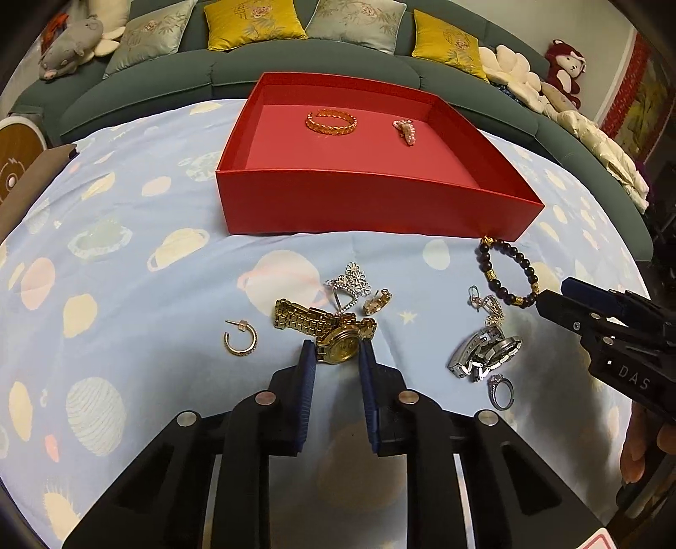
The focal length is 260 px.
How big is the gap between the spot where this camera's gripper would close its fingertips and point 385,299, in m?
0.039

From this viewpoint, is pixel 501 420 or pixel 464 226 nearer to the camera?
pixel 501 420

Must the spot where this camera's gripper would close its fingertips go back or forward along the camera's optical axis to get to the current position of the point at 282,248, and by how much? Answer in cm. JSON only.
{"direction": "forward", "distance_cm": 2.0}

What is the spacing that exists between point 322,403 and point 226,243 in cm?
10.7

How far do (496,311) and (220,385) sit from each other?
17.1 cm

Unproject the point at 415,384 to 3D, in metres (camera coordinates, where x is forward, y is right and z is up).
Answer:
(0.124, 0.039, -0.052)

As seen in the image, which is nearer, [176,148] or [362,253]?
[362,253]

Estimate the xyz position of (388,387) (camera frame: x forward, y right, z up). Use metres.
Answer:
(0.086, 0.017, -0.036)

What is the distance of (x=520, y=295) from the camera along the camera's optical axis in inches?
6.60

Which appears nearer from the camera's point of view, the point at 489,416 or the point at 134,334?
the point at 489,416

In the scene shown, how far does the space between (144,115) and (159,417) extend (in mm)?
945

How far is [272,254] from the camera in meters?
0.148

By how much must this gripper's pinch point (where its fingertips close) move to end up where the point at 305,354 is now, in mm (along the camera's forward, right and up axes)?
(-24, -14, 5)

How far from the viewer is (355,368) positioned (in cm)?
12.4

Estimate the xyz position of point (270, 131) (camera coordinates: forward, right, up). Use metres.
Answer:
(0.229, -0.071, 0.156)

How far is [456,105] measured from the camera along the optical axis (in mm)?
724

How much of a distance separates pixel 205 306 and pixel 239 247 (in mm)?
42

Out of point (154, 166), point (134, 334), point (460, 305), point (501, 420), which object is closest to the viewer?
point (501, 420)

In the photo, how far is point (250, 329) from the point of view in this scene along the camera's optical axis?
4.88 inches

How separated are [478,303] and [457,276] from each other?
0.077ft

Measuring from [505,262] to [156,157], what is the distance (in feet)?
1.106

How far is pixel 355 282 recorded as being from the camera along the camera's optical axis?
0.150 m

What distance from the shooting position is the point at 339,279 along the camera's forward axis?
0.486ft

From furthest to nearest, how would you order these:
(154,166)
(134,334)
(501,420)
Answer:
(154,166) → (134,334) → (501,420)

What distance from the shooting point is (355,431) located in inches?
4.22

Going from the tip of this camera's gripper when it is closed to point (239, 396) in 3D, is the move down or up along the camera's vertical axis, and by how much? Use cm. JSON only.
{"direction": "down", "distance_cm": 1.8}

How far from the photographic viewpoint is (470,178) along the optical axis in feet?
0.800
